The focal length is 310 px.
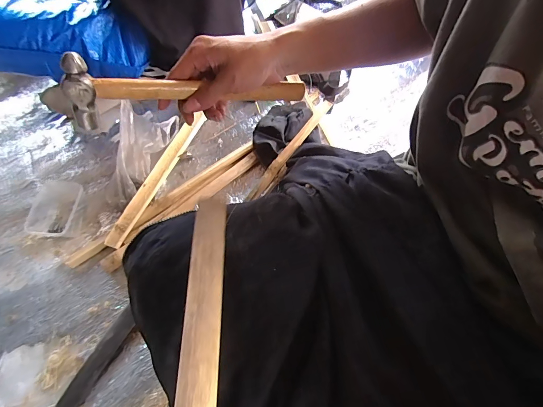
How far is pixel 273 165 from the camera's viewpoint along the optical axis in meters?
0.60

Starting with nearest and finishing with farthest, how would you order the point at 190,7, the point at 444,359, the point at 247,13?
1. the point at 444,359
2. the point at 190,7
3. the point at 247,13

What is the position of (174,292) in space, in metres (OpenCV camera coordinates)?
(-0.097, 0.089, 0.312)

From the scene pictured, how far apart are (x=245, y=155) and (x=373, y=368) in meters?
0.45

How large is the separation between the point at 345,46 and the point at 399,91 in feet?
1.23

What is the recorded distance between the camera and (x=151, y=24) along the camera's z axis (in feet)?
1.93

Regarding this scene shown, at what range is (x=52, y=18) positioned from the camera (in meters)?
0.57

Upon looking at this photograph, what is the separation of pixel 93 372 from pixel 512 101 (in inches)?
24.07

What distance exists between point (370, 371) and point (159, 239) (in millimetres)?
257

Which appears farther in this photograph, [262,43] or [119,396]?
[119,396]

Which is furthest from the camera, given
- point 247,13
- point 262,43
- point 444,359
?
point 247,13

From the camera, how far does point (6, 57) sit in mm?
568

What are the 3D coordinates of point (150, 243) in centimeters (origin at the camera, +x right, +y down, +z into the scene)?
(-13.6, 4.5, 35.0)

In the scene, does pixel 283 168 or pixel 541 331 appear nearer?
pixel 541 331

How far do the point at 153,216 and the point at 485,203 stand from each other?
0.52 meters

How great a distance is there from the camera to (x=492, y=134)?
0.24 metres

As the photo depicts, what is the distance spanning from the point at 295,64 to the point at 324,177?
14.4cm

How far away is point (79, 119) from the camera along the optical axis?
0.34 meters

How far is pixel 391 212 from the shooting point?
13.83 inches

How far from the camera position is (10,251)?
1.924ft

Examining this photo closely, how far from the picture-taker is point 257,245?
1.047 ft

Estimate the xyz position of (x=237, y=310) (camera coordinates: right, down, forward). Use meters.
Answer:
(-0.034, 0.108, 0.312)

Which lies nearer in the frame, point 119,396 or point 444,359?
point 444,359
